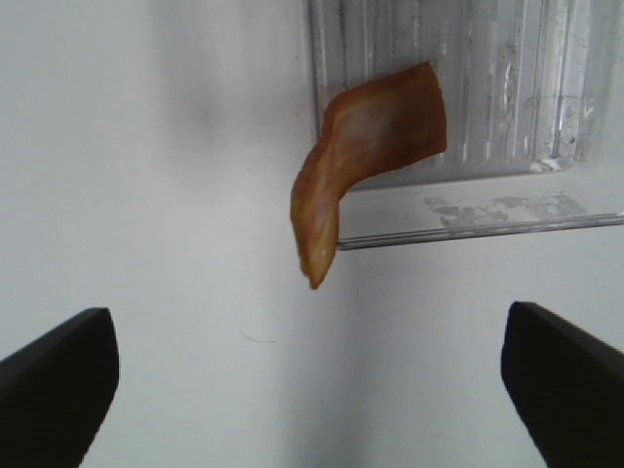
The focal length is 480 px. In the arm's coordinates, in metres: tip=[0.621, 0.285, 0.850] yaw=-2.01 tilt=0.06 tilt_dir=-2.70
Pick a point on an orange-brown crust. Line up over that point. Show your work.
Orange-brown crust: pixel (384, 124)
Going straight down, the gripper lands at: (303, 260)
Gap right in the picture: about 0.041 m
Gap up in the picture: about 0.029 m
Picture right, in the arm's axes = (cos(yaw), sin(yaw)) = (cos(-2.01), sin(-2.01)) = (-0.425, -0.905)
Picture up, in the arm's axes = (-sin(yaw), cos(yaw)) = (0.905, -0.425)
Move = gap right * picture right + gap up * picture up = 0.041 * (-0.425, -0.905) + 0.029 * (0.905, -0.425) = (0.009, -0.049) m
Target = tip + move = (0.621, 0.285) + (0.009, -0.049) = (0.630, 0.236) m
Distance to move = sqrt(0.009^2 + (-0.049)^2) = 0.050 m
Lined up before moving (within 0.02 m)? 0.050 >= 0.02, so no
